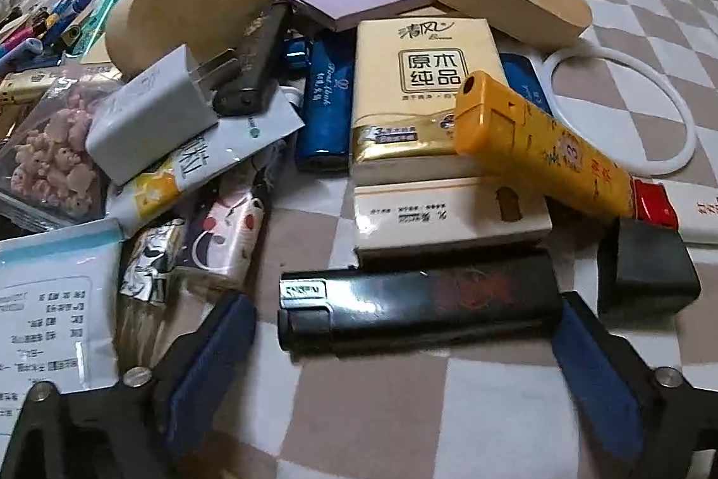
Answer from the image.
The way the yellow tube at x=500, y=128 must go, vertically in the frame, to land at the beige box at x=450, y=214 is down.
With the camera unmoved, the horizontal direction the yellow tube must move in to be centred is left.
